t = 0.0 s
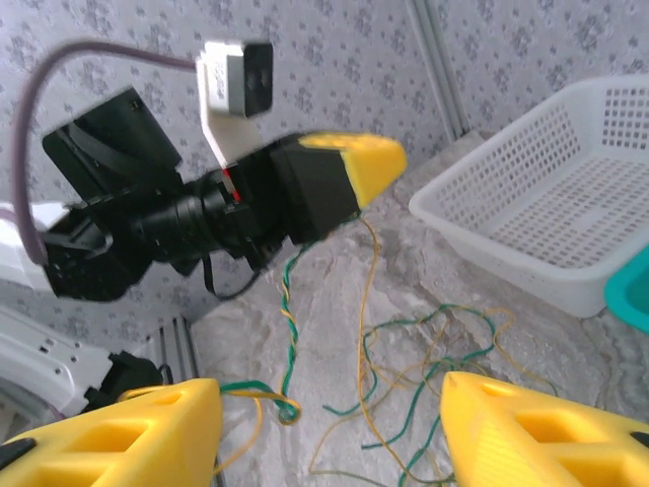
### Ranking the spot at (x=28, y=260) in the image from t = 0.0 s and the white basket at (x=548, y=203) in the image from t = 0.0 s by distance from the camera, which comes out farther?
the white basket at (x=548, y=203) in the image from t = 0.0 s

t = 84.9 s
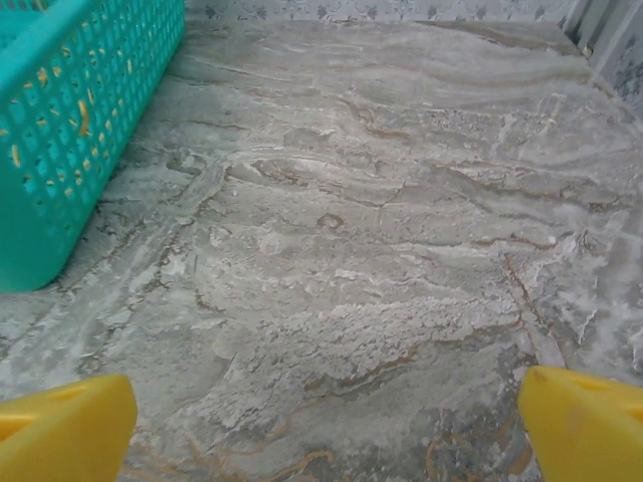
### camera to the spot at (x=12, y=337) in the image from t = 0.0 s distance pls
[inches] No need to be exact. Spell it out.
fifteen inches

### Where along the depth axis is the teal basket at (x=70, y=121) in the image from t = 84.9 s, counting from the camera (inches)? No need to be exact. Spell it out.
seven inches

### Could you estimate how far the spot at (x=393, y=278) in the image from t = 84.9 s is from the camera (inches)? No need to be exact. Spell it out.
eight inches

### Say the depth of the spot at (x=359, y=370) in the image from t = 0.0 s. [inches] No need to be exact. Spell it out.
nineteen inches

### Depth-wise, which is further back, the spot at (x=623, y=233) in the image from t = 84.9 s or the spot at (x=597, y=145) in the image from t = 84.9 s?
the spot at (x=597, y=145) in the image from t = 84.9 s

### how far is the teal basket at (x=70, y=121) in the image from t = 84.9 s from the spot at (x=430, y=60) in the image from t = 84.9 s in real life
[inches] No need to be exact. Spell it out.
eleven inches

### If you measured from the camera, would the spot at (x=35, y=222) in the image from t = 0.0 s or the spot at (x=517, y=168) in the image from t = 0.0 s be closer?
the spot at (x=35, y=222) in the image from t = 0.0 s

